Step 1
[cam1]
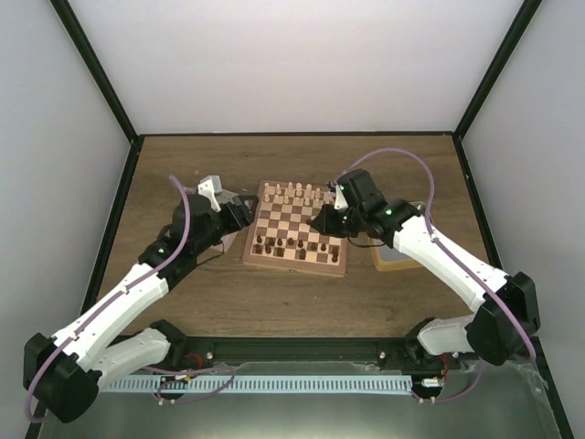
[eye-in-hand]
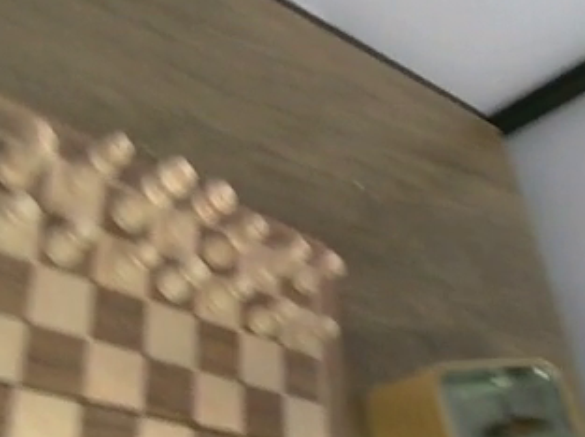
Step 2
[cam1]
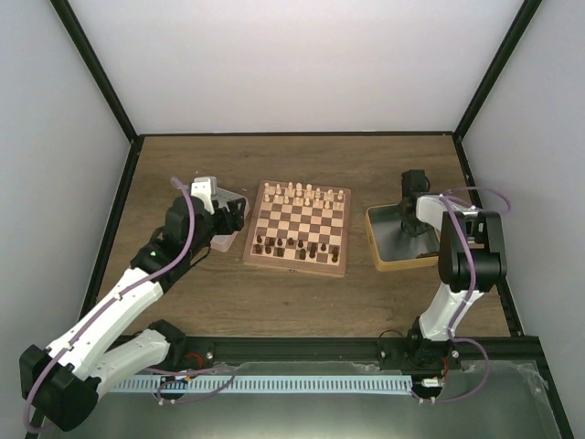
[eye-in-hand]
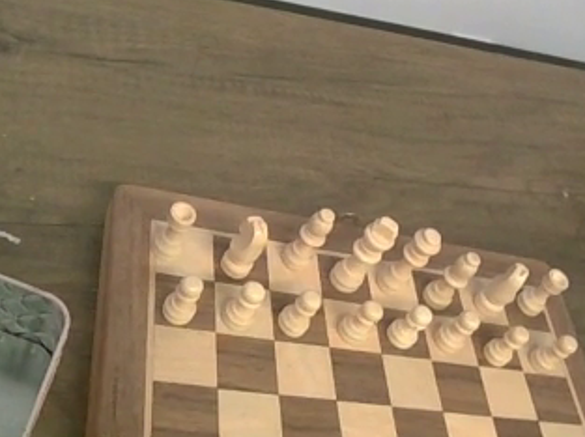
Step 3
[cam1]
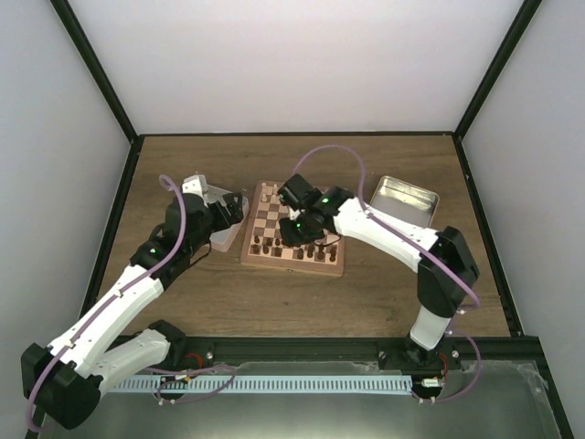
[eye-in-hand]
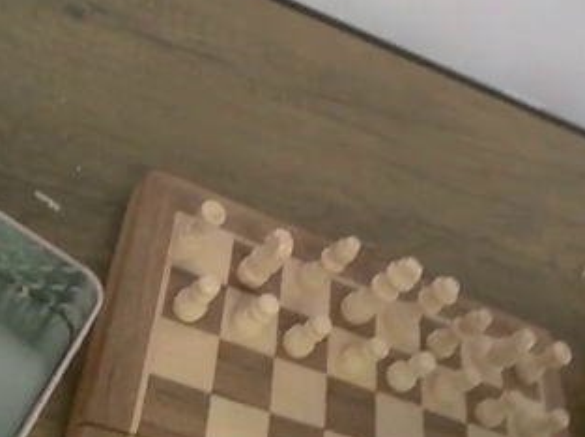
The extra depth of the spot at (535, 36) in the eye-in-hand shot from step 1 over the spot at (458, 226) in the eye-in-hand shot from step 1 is 11 cm.
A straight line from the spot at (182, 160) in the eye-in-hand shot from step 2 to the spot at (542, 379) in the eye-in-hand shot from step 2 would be 25 cm long.
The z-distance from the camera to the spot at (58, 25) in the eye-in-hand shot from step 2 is 48 cm.
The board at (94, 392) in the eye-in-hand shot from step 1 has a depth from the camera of 32 cm.
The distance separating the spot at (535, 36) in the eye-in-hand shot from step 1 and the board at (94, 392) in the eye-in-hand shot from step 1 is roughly 66 cm.
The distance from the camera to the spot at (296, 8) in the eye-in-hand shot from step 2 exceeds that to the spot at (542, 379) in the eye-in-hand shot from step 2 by 21 cm.
